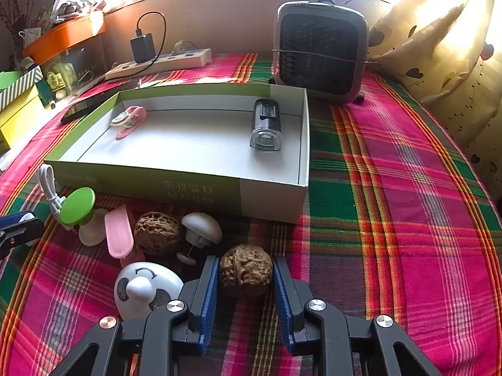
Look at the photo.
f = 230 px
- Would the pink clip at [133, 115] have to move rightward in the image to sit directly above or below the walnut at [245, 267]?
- yes
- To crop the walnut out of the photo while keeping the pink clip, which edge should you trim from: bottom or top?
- bottom
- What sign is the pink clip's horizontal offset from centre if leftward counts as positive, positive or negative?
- positive
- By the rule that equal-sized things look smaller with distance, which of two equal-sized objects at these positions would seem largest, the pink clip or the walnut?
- the walnut
